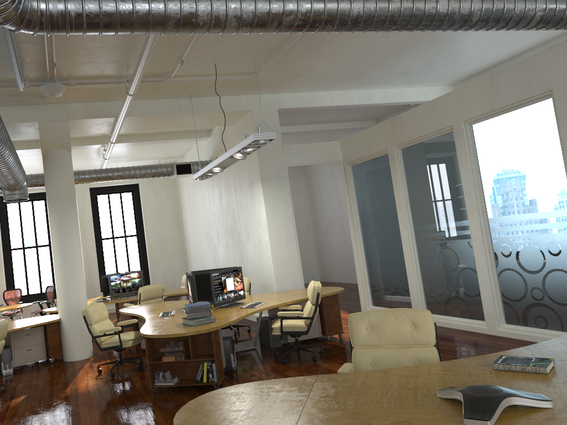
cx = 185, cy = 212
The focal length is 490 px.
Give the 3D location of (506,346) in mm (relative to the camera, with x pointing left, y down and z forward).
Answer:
(-3938, 1645, 6015)

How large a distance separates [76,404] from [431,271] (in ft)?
18.7

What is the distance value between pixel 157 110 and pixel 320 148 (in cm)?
330

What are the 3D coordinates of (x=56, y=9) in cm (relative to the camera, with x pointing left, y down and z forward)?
(92, -145, 351)

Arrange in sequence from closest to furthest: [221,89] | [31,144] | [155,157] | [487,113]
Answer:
[487,113] < [221,89] < [31,144] < [155,157]

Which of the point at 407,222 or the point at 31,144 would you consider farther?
the point at 31,144

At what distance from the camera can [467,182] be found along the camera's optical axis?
6.82 metres

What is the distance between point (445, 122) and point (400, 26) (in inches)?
131

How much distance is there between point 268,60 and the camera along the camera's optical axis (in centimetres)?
771

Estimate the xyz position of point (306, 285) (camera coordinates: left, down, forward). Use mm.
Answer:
(-3984, 2396, 16157)

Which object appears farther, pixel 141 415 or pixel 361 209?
pixel 361 209

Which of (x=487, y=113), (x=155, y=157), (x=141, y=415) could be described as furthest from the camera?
(x=155, y=157)

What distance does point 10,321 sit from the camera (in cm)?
903

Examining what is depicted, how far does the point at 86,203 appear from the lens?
1529cm

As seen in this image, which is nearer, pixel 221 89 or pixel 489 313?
pixel 489 313

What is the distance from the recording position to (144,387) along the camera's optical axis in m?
6.22

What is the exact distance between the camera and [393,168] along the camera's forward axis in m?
8.29

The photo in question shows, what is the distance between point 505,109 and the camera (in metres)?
6.16

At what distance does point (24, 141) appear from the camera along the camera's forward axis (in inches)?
425

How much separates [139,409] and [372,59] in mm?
6637

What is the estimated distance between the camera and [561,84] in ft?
17.8

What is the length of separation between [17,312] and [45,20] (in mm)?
11229

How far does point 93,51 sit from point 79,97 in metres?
1.88
